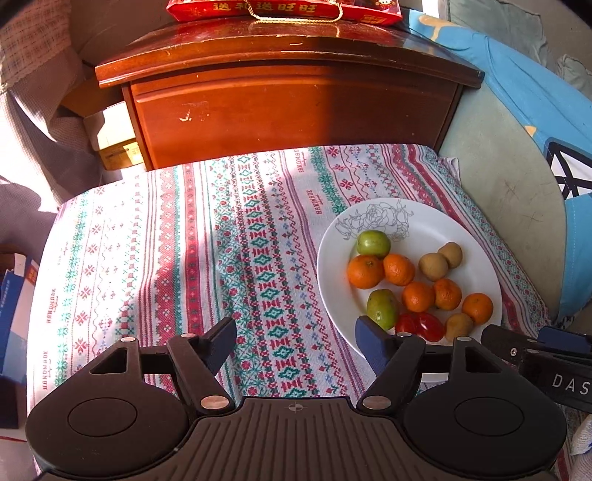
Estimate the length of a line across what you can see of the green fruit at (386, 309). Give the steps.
True size: about 2.7 cm
Edges: (366, 309), (399, 309)
Size in the image = 399 - 366 = 33 px
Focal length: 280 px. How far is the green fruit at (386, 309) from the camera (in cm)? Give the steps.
Distance from the camera = focal length * true size / size in the image = 280 * 2.7 / 33 = 22.9 cm
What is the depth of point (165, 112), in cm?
27.1
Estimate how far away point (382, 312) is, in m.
0.21
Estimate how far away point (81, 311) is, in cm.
21.2
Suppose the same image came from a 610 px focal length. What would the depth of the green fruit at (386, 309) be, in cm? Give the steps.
Distance from the camera = focal length * true size / size in the image = 610 * 2.7 / 33 = 49.9 cm
